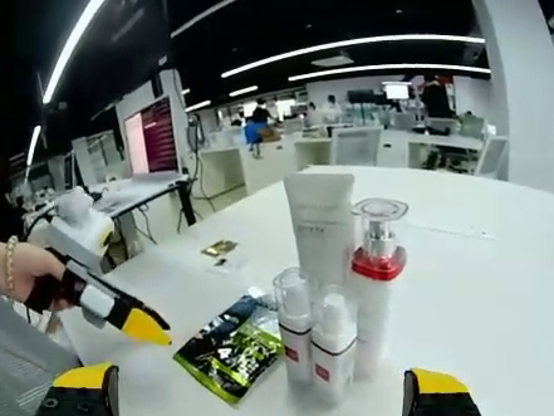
Seen from the camera, the white tube near x=320, y=230 lies at a depth of 21 centimetres.
From where the picture was taken, the dark green sachet near x=233, y=352 is about 26 centimetres away.
In the comparison between pixel x=243, y=82 and the red-collared bottle near x=376, y=280, the closer to the camera is the red-collared bottle near x=376, y=280.
The camera sees pixel x=196, y=102 at a depth of 521 centimetres.
Measured point to point, the dark green sachet near x=233, y=352 and the white tube near x=320, y=230 are 17 centimetres apart.
The distance between the camera and pixel x=336, y=101 comes out to 521 centimetres.
Weighing pixel x=157, y=54 against pixel x=332, y=114 for camera distance, the nearer is pixel x=157, y=54.
In the real scene, pixel x=157, y=54 and the red-collared bottle near x=376, y=280 are separated by 63 centimetres, point to point.
